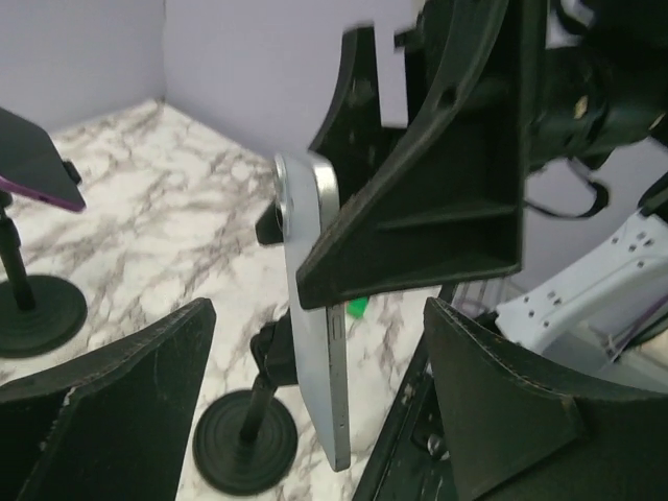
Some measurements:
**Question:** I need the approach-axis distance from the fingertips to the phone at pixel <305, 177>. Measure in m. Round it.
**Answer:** 0.04

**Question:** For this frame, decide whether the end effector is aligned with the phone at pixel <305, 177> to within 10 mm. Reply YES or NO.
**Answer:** NO

